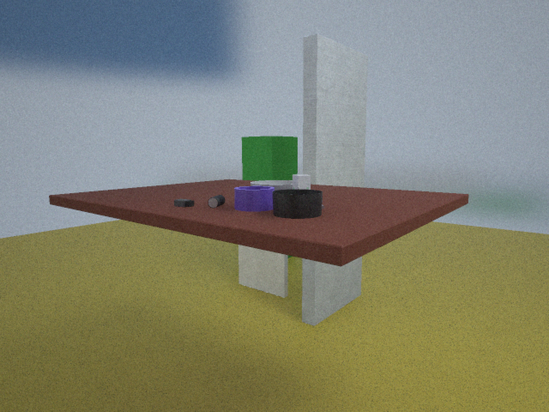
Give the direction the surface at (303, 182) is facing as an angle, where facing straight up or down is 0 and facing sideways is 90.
90°
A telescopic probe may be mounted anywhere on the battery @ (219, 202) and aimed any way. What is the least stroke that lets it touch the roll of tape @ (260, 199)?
38 millimeters
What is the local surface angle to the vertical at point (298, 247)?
0°
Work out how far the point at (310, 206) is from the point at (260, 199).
136 millimeters
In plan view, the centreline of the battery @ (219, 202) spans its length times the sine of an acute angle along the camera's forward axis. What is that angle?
78°
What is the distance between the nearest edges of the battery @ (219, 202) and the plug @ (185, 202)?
41 millimeters
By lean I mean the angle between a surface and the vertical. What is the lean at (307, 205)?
2°
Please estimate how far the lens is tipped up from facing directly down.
81°
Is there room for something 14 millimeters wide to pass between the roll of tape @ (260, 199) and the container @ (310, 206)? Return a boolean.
true
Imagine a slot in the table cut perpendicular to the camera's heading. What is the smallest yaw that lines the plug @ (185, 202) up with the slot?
33°
